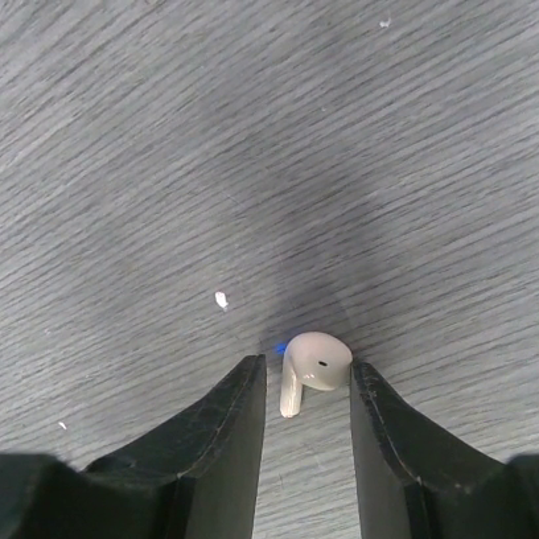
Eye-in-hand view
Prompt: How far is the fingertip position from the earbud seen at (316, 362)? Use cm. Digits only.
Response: 0.6

